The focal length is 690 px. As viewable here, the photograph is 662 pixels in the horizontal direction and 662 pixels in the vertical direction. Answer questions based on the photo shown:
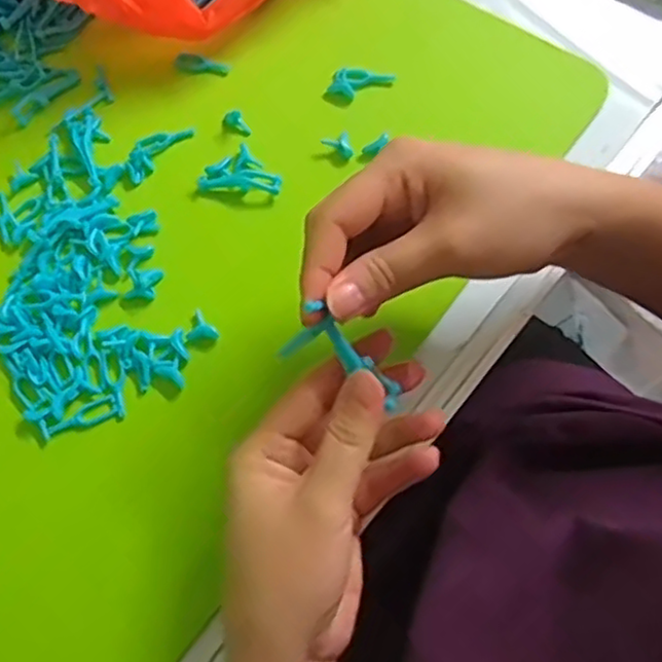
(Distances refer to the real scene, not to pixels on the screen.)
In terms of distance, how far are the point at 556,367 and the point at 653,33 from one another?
23.6cm

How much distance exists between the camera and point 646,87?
0.42m

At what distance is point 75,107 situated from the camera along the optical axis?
1.386 ft

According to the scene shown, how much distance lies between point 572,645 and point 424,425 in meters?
0.10

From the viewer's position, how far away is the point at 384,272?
11.39 inches

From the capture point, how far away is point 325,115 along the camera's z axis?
422 mm

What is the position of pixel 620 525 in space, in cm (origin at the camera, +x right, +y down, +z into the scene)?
(12.5, 8.3, 32.5)

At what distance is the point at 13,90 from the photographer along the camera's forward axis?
429mm

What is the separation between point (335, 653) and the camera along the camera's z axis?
306 millimetres

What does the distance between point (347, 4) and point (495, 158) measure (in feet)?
0.70

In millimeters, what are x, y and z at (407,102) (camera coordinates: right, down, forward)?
(47, -145, 422)

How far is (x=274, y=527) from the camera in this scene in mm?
285

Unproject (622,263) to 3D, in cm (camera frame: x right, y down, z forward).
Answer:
(13.4, -3.3, 33.1)

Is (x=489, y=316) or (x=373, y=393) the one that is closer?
(x=373, y=393)

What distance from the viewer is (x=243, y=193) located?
1.332 feet

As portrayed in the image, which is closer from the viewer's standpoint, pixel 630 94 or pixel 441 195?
pixel 441 195

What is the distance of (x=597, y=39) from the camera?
0.43 meters

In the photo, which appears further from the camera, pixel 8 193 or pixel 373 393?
pixel 8 193

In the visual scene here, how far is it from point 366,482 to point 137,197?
0.22m

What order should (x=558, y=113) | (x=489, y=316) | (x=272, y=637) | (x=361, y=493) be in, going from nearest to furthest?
1. (x=272, y=637)
2. (x=361, y=493)
3. (x=489, y=316)
4. (x=558, y=113)

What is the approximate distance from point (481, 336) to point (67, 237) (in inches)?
9.71

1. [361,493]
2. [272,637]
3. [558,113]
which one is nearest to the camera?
[272,637]

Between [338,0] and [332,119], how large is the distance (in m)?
0.09
